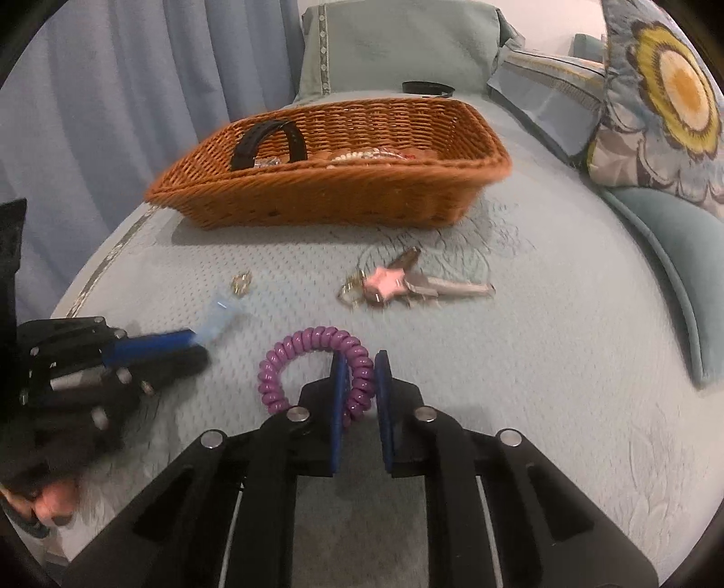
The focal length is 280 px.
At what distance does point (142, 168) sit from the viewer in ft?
1.360

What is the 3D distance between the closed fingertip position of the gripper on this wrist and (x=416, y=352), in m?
0.028

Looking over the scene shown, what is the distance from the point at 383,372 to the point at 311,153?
0.912 ft

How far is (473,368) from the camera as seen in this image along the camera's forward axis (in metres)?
0.123

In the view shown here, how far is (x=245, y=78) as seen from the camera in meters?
0.627

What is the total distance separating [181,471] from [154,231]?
30.7 centimetres

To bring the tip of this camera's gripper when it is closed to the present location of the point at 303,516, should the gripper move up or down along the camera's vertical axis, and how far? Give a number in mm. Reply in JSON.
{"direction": "down", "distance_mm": 55}

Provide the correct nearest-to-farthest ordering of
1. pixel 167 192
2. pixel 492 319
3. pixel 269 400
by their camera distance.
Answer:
1. pixel 269 400
2. pixel 492 319
3. pixel 167 192

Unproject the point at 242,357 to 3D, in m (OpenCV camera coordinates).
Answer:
(-0.064, 0.034, 0.139)

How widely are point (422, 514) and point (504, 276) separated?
0.466 ft

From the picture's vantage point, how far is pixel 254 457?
0.059 meters

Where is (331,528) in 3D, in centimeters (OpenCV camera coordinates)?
(-1.2, 9.4, 8.2)

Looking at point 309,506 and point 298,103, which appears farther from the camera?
point 298,103

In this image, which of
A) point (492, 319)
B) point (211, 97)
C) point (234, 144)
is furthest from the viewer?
point (211, 97)

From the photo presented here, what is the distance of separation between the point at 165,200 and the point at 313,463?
209mm

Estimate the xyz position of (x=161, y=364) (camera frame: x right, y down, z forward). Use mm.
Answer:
(-97, 35, 108)

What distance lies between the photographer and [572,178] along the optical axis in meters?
0.279

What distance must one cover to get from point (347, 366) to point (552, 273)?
0.152 m

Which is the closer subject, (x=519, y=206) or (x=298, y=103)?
(x=519, y=206)

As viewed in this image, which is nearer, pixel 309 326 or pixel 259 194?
pixel 309 326

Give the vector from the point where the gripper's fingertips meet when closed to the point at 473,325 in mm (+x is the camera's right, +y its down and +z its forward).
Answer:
(59, -20, 10)

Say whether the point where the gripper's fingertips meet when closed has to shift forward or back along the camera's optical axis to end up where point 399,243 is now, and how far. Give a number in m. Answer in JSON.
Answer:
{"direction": "forward", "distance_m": 0.057}

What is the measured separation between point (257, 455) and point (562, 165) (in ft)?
1.580

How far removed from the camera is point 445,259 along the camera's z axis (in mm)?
172

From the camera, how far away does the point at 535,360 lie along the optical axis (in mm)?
122

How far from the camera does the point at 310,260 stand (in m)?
0.183

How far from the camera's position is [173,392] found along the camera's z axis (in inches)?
4.96
